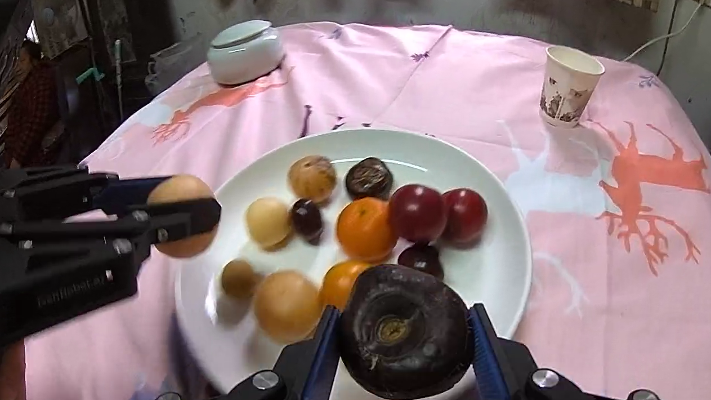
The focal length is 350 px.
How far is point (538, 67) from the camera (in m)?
0.478
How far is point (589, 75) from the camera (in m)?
0.310
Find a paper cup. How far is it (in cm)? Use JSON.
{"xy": [572, 72], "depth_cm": 31.4}
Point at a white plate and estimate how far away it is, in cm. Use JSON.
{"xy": [491, 274], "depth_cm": 23.4}
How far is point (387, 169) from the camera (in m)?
0.287
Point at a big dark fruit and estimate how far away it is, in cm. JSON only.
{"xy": [406, 345], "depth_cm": 10.4}
